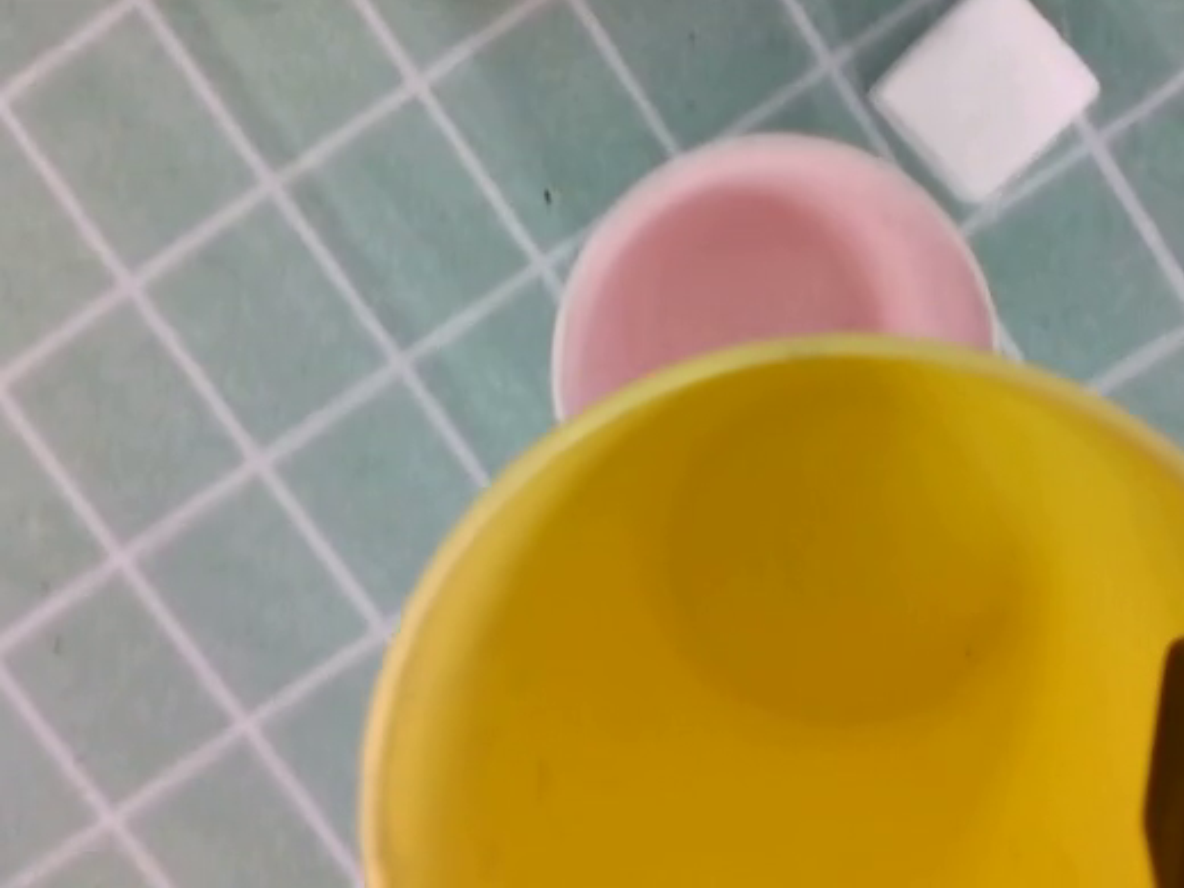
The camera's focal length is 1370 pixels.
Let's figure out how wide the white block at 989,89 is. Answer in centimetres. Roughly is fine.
Approx. 4 cm
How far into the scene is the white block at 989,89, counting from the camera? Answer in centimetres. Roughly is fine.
Approx. 31 cm
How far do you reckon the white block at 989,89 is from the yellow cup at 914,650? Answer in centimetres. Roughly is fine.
Approx. 17 cm
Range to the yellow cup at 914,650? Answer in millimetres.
Approx. 164 mm
